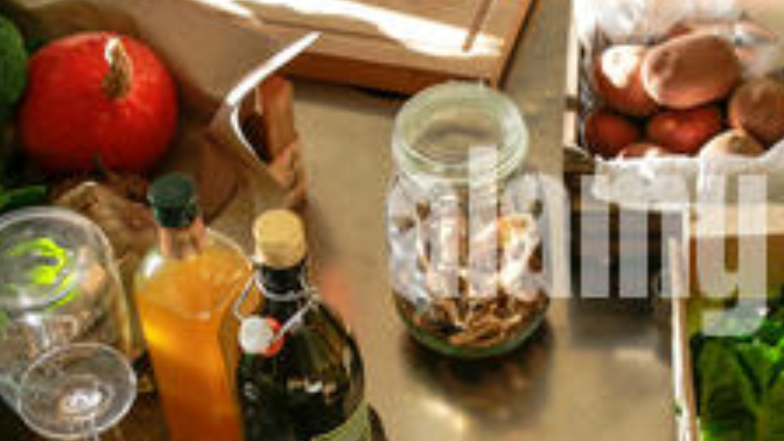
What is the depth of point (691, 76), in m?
1.27
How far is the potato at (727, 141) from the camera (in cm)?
124.2
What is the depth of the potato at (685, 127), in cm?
128.3
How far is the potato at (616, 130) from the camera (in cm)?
129.3
